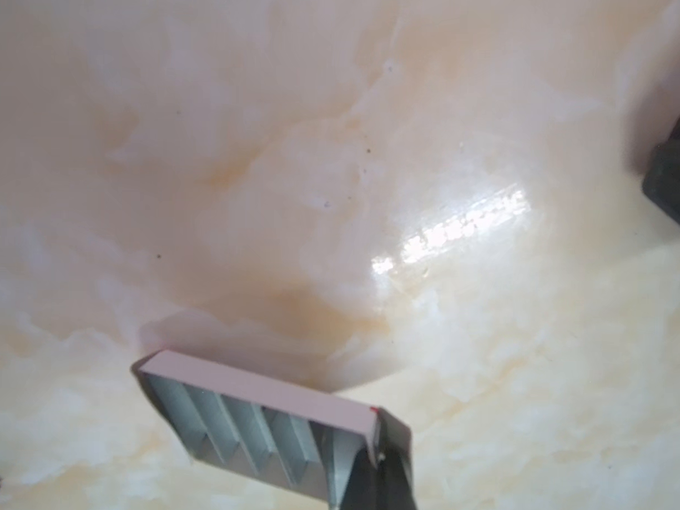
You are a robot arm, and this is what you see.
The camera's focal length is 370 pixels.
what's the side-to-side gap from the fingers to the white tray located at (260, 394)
2.7 centimetres to the left.
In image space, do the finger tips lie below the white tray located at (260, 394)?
Yes.
